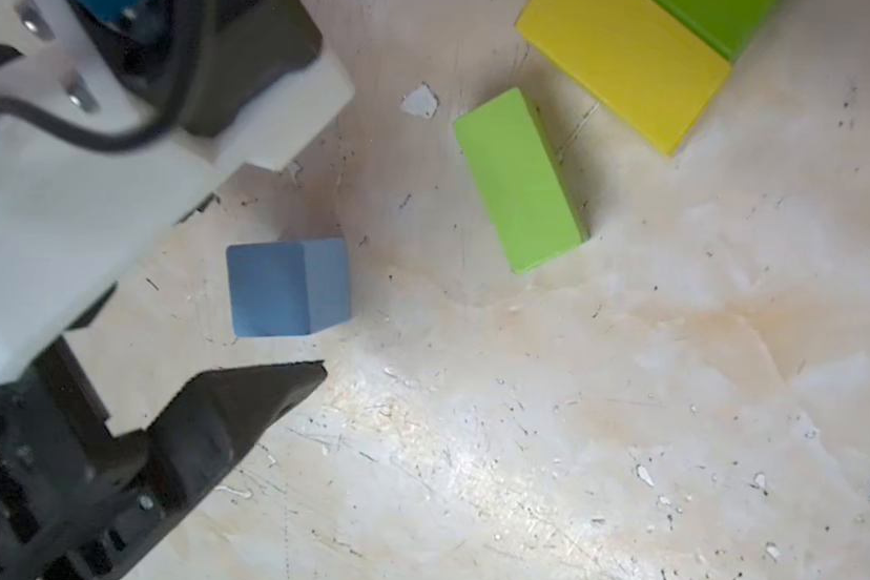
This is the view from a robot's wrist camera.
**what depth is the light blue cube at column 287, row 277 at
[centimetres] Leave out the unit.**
23.9

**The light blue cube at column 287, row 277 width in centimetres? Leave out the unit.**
4.0

